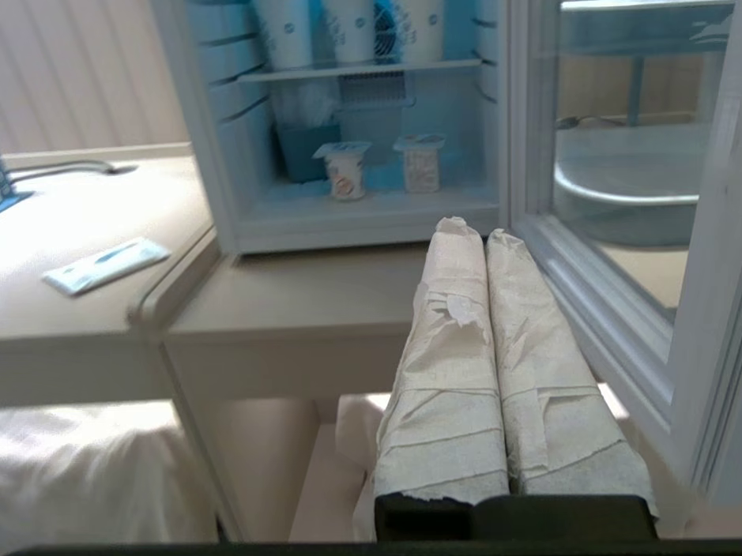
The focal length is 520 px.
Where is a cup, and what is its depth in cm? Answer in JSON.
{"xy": [350, 21], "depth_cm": 64.1}
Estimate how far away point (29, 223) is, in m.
0.808
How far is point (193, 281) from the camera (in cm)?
58.5
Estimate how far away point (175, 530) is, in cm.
76.8
